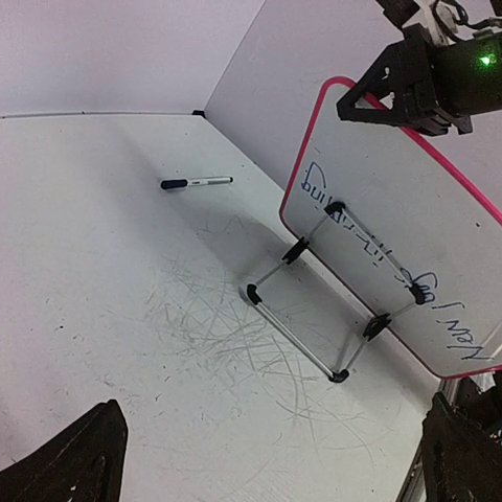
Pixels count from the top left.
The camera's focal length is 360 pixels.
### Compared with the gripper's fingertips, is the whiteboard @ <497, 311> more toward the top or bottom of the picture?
Top.

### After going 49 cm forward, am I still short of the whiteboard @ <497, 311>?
No.

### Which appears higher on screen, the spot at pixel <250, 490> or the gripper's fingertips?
The gripper's fingertips.

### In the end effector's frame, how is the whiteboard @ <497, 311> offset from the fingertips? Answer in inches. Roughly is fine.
9 in to the right, 4 in down and 8 in forward.

